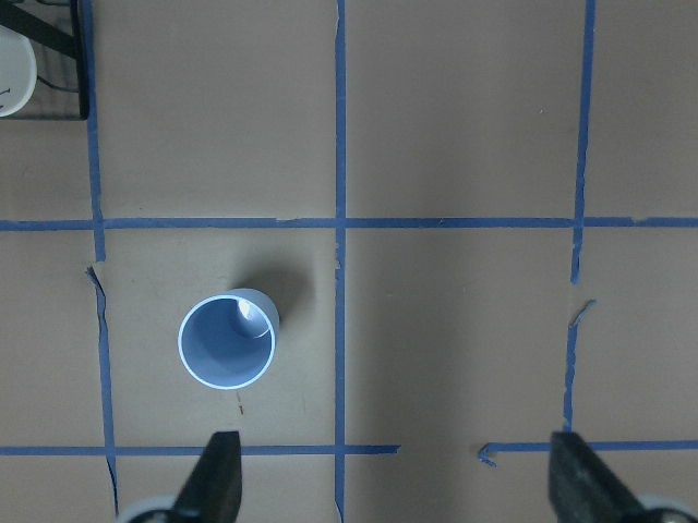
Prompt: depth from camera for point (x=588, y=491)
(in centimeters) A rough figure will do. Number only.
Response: 12

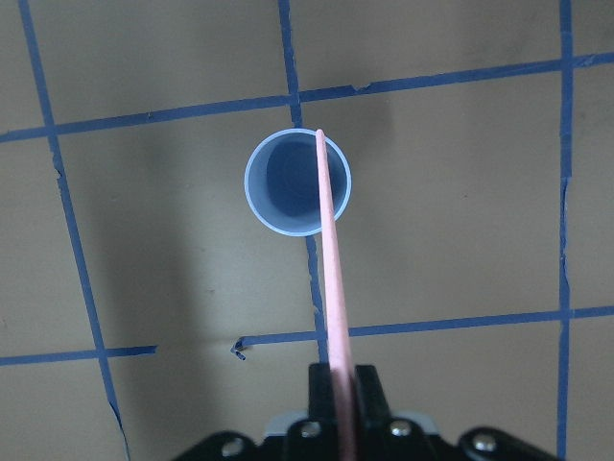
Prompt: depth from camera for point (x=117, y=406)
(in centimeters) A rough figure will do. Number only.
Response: 50

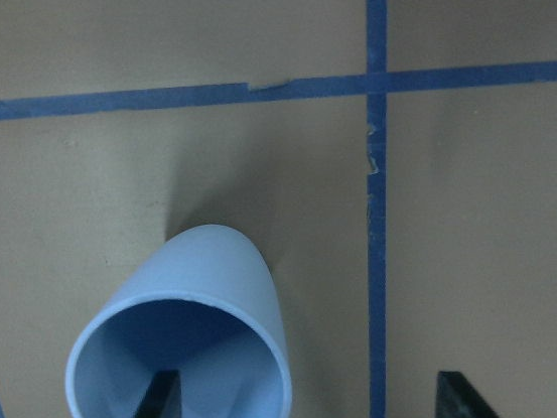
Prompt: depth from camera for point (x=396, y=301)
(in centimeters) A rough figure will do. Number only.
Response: 26

